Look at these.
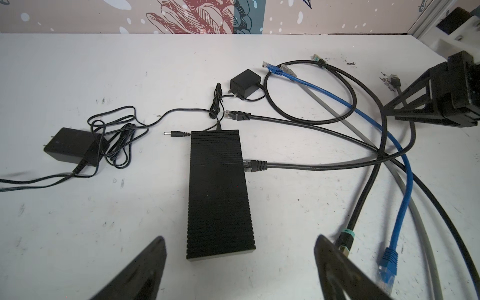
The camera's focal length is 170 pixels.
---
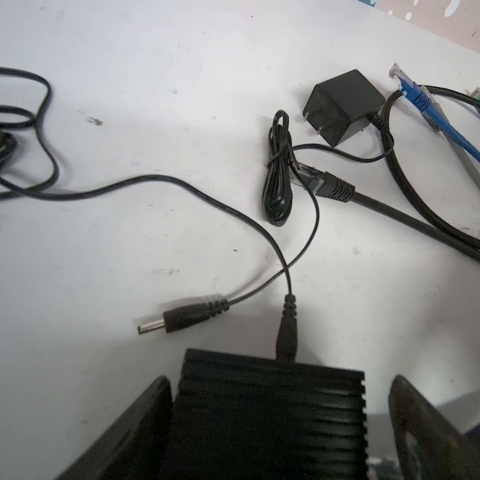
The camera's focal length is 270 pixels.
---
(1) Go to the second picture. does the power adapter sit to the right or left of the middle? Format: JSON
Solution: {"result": "right"}
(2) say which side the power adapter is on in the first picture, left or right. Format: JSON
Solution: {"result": "left"}
